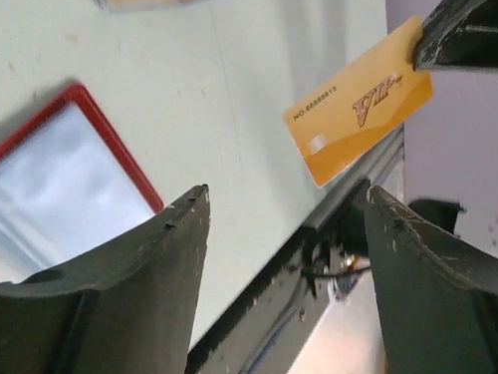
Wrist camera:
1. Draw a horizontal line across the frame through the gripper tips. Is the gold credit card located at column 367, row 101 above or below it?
above
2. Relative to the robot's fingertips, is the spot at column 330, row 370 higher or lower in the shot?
lower
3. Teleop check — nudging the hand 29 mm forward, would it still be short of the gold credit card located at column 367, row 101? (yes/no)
yes
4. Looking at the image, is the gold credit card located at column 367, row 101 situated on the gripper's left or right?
right
